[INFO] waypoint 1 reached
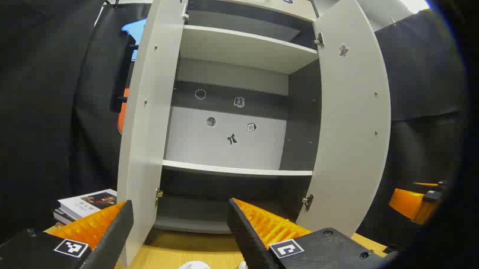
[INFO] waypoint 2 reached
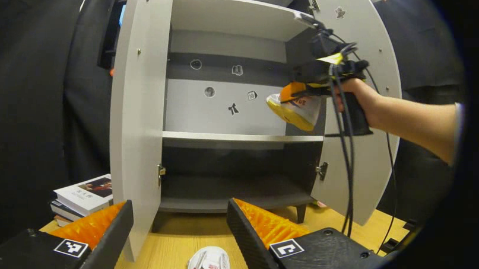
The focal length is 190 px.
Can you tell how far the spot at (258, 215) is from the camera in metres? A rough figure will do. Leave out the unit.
0.13
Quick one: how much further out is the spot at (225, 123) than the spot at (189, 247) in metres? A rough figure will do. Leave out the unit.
0.29
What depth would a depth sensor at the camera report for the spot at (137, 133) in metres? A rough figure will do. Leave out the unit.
0.21
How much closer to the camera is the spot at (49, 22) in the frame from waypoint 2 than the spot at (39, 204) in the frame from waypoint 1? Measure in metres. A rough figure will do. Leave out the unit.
0.09
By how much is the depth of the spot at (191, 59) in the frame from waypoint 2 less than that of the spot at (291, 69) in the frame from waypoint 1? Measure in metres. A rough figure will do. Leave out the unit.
0.13
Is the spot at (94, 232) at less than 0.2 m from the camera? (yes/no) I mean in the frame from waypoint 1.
Yes.
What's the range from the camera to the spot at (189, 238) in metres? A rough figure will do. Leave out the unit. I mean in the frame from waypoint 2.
0.43
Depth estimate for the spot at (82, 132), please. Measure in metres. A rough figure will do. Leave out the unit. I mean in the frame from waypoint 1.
0.66
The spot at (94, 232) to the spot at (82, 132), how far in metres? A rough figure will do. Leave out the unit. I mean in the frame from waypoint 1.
0.87
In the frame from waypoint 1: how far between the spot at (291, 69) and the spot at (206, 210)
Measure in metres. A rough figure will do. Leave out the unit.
0.69
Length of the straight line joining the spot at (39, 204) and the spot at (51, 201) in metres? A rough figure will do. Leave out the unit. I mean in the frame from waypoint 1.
0.07
